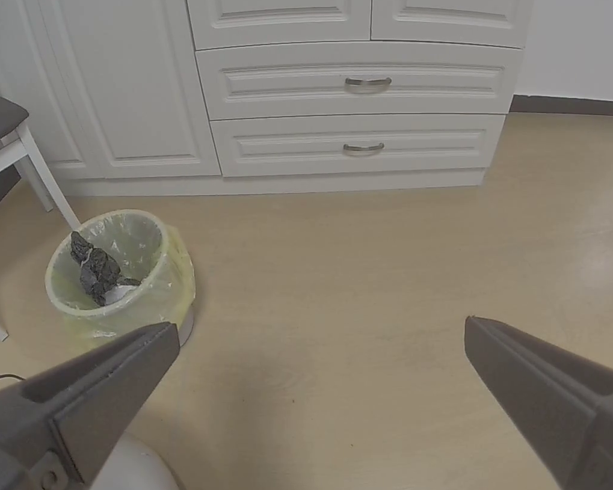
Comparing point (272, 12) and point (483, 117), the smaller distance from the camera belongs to point (272, 12).
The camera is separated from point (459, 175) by 0.87 metres.
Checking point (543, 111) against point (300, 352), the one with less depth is point (300, 352).
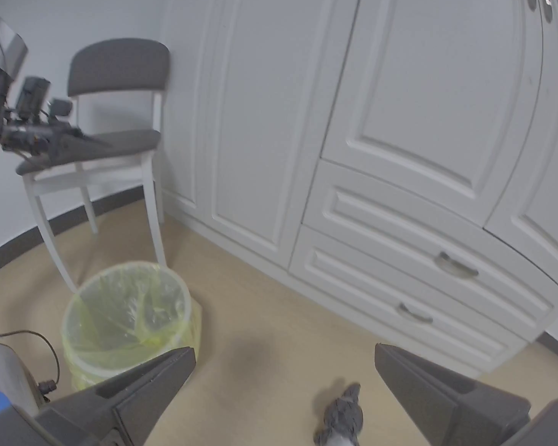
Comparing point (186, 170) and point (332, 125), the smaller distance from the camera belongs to point (332, 125).
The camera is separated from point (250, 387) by 0.36 metres.
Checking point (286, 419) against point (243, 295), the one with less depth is point (286, 419).
